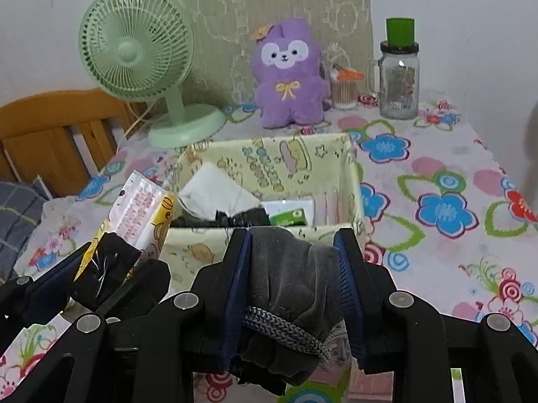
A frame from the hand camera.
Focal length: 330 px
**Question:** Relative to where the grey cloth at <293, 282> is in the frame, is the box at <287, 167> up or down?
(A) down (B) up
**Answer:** (B) up

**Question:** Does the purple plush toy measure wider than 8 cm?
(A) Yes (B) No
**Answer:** (A) Yes

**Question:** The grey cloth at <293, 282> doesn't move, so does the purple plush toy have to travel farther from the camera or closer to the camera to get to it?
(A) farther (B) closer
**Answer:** (B) closer

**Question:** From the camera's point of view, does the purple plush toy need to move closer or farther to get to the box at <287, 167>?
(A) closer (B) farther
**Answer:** (A) closer

